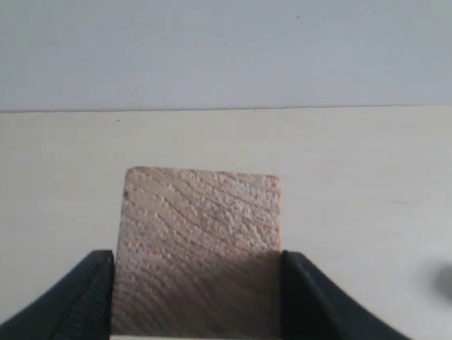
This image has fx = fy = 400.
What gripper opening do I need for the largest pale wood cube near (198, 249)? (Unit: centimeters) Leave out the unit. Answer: 4.4
